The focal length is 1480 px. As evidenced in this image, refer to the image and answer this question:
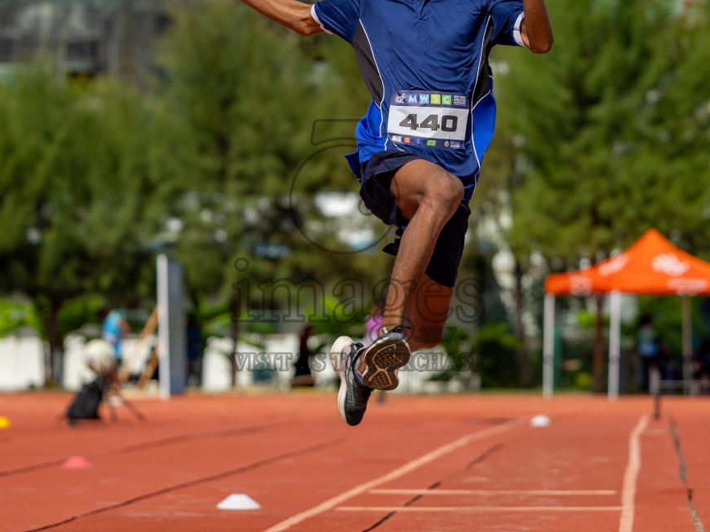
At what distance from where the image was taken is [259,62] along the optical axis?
3416cm

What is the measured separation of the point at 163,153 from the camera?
34696mm

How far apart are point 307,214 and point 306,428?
48.8 feet

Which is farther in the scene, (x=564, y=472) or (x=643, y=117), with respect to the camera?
(x=643, y=117)

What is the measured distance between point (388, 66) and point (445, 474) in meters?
6.93

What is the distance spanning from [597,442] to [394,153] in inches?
431

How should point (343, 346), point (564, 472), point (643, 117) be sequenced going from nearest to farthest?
1. point (343, 346)
2. point (564, 472)
3. point (643, 117)

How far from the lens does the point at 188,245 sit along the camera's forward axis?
3369 centimetres

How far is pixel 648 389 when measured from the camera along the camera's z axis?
31.1 metres

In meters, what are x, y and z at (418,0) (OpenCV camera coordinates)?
(0.24, -1.01, 5.63)

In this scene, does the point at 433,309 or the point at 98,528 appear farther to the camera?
the point at 98,528

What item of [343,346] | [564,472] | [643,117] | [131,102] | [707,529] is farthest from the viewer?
[131,102]

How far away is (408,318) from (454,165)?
1.99 feet

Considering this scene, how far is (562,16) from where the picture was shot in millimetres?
30719

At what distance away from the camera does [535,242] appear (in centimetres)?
3147

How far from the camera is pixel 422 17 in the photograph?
555cm

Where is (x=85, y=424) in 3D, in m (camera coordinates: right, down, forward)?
(-3.61, 2.12, 19.88)

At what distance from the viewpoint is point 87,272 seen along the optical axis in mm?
35707

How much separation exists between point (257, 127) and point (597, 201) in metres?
7.89

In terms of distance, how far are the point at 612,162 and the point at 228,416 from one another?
11.8 meters

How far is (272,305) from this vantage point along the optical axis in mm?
36084

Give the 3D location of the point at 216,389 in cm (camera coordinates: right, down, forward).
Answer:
(-331, 295, 3552)
